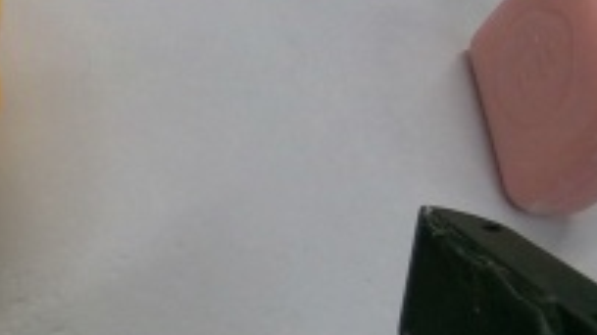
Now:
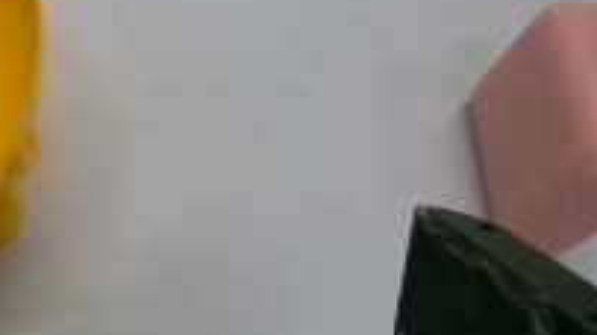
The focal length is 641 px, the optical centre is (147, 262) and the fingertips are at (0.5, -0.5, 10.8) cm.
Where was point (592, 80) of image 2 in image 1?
out of view
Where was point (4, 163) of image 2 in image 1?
out of view
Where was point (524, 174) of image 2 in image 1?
[542, 126]
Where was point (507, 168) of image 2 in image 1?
[519, 121]
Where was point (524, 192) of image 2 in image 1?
[542, 146]
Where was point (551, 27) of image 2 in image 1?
out of view
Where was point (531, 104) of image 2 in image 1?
[547, 47]
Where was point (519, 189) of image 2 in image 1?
[535, 143]
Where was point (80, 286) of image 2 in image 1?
[52, 264]
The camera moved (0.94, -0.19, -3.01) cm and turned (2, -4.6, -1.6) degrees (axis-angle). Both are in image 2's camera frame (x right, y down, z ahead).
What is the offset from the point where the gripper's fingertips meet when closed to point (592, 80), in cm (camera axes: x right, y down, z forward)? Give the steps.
In image 1: out of view, so can't triangulate
Depth by eye ≈ 20.2 cm
Right of the camera ≈ 14.2 cm
Down from the camera ≈ -5.8 cm
Offset = (right, down, depth) - fingertips = (14.2, -5.8, 20.2) - (0.5, -0.5, 10.8) = (13.7, -5.3, 9.4) cm
Would closing now pinch that exact spot? no
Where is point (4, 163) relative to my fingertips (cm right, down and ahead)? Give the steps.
In image 1: out of view, so can't triangulate
Depth by eye ≈ 16.8 cm
Right of the camera = (x - centre x) · depth / focal length = (4 - 147) · 16.8 / 641 = -3.7 cm
Down from the camera = (y - centre y) · depth / focal length = (163 - 262) · 16.8 / 641 = -2.6 cm
Offset = (right, down, depth) - fingertips = (-3.7, -2.6, 16.8) - (0.5, -0.5, 10.8) = (-4.2, -2.1, 6.0) cm
Would closing now pinch that exact spot? no
